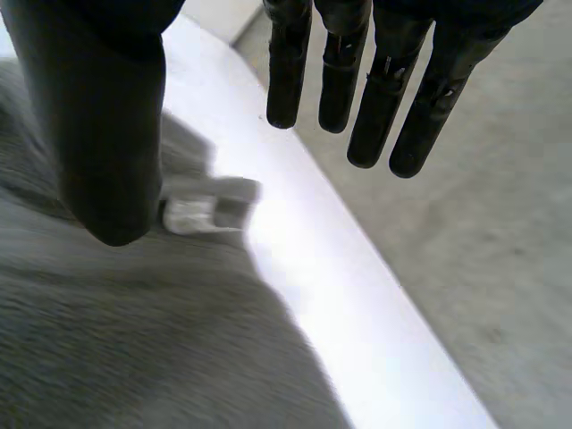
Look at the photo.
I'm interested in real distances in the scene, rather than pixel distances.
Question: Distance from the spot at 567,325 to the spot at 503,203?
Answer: 17.6 cm

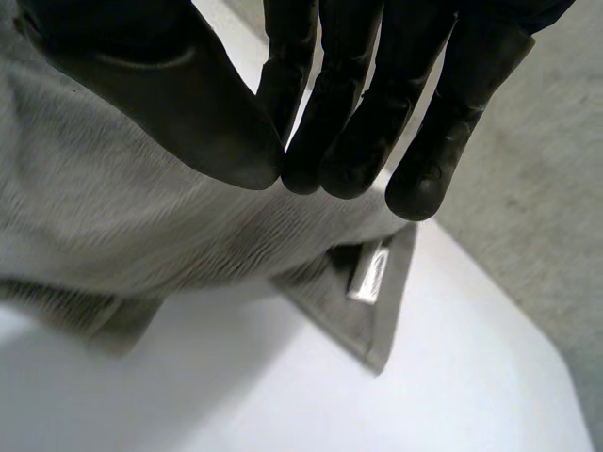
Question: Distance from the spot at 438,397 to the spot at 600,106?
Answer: 46.8 cm

